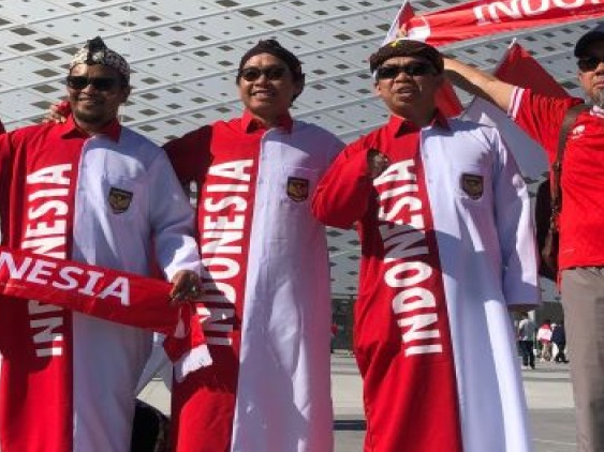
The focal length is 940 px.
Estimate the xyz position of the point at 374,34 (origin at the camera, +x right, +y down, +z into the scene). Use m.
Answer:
(2.02, -5.31, 25.87)

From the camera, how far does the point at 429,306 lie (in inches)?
98.7

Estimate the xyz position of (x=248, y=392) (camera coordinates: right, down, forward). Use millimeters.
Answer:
(-147, 454, 2601)

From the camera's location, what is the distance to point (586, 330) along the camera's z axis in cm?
241

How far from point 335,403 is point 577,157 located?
5.12 m

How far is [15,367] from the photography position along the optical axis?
265cm

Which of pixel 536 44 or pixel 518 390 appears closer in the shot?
pixel 518 390

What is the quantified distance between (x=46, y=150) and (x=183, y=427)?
0.88 meters

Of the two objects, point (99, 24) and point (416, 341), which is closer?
point (416, 341)

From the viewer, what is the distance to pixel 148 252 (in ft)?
9.01

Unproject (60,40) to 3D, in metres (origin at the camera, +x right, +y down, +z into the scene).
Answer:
(-6.26, -4.83, 24.19)

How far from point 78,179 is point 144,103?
22039mm

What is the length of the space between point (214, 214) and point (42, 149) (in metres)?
0.53

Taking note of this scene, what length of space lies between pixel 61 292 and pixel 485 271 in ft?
3.73

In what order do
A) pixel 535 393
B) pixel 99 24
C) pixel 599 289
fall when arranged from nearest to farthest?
pixel 599 289, pixel 535 393, pixel 99 24

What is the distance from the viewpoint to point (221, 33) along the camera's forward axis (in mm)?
25093

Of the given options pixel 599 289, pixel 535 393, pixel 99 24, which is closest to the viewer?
pixel 599 289

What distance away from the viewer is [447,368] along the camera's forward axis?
8.14 ft

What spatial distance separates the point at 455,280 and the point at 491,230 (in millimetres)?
183

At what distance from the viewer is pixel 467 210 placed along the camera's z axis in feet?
8.34

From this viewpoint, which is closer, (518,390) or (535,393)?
(518,390)

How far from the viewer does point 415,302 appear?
8.26 ft

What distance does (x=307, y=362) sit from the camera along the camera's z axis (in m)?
2.64
